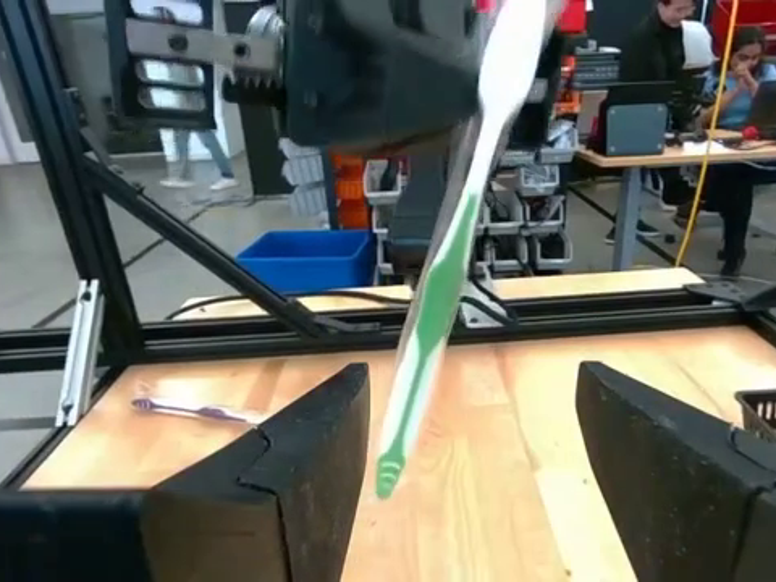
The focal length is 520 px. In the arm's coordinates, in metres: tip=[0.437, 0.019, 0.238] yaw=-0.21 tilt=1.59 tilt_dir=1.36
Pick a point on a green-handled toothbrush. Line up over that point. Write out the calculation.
Green-handled toothbrush: at (510, 54)
Spot straight below the gripper: below the image
Error right in the image ≈ 0.019 m
Error up in the image ≈ 0.063 m
Image right, in the arm's axes = (cos(yaw), sin(yaw)) = (cos(-0.21), sin(-0.21)) = (0.978, -0.208)
Image up, in the arm's axes = (-sin(yaw), cos(yaw)) = (0.208, 0.978)
Move = error right · image right + error up · image up = 0.019 · (0.978, -0.208) + 0.063 · (0.208, 0.978) = (0.032, 0.058) m
New position = tip + move = (0.437, 0.019) + (0.032, 0.058) = (0.469, 0.077) m
Length of the move = √(0.032² + 0.058²) = 0.066 m
Lined up before moving (within 0.02 m)? 0.066 ≥ 0.02, so no
